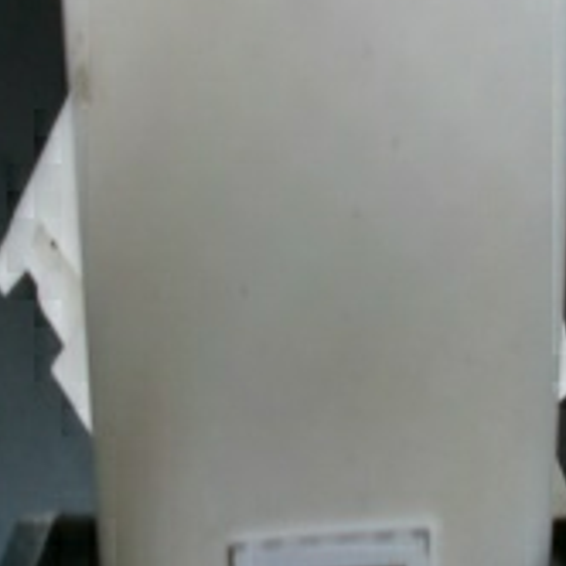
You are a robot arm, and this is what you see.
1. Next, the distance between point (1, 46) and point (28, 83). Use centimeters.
1.4cm
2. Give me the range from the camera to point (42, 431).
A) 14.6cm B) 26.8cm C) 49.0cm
B
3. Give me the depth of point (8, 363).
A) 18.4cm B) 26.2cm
B
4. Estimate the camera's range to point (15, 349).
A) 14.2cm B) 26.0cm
B
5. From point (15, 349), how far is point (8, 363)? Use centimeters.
0.6cm
